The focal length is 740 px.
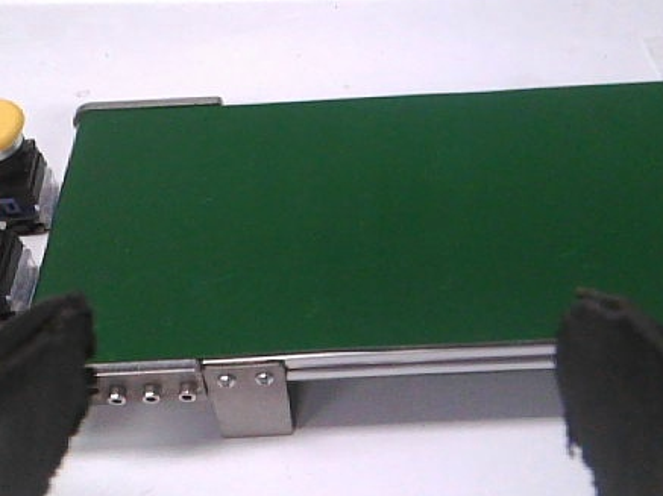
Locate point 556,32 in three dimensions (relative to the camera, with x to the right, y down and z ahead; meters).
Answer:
(0.163, -0.156, 0.530)

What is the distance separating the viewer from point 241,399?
0.331 metres

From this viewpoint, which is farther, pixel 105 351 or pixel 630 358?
pixel 105 351

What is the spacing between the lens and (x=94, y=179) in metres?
0.367

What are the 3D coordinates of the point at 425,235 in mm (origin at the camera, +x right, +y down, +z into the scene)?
(43, -6, 343)

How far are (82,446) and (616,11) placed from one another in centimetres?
46.1

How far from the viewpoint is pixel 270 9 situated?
55.2 cm

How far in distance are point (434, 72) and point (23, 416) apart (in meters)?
0.455

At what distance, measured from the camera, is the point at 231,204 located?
0.356 meters

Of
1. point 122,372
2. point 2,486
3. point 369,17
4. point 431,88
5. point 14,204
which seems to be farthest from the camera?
point 369,17

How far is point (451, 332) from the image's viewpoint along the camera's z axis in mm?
314

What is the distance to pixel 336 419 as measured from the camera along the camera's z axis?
36.8 centimetres

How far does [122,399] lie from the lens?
1.025 feet

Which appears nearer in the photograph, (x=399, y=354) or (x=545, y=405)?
(x=399, y=354)

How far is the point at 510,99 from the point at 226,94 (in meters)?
0.200

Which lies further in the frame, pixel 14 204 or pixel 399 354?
pixel 14 204

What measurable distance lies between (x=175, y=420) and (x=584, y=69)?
35.2 cm

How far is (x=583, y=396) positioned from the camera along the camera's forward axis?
0.354 ft

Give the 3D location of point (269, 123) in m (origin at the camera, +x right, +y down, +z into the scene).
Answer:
(-0.033, -0.065, 0.387)

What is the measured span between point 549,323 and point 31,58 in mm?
405

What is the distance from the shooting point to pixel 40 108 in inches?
19.45

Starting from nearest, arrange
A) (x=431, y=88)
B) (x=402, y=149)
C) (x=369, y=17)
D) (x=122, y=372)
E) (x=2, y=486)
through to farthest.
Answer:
(x=2, y=486)
(x=122, y=372)
(x=402, y=149)
(x=431, y=88)
(x=369, y=17)

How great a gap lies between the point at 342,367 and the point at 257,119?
0.472 ft
